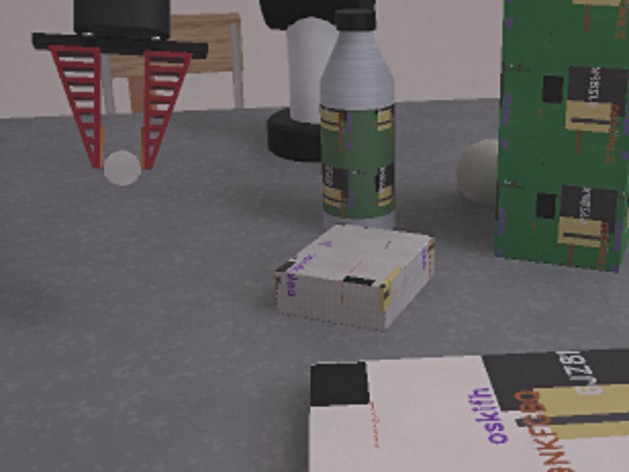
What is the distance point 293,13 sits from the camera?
0.838 m

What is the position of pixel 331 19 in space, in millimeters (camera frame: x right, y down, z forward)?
(17, -209, 834)

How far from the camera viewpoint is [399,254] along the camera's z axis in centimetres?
55.3

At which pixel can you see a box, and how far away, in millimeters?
(570, 119), 563 millimeters

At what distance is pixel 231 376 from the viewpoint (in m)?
0.479

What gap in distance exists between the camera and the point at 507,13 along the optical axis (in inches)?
21.97

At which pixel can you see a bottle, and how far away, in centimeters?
[358,127], 63.7 centimeters

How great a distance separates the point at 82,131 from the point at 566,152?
30.8cm

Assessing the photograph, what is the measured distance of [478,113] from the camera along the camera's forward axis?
3.461 feet

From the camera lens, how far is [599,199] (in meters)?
0.573

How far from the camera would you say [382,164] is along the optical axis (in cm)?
65.3

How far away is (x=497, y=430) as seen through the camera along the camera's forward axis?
1.264 ft

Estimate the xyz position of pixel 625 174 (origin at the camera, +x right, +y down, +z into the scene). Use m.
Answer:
(0.208, -0.041, 0.559)
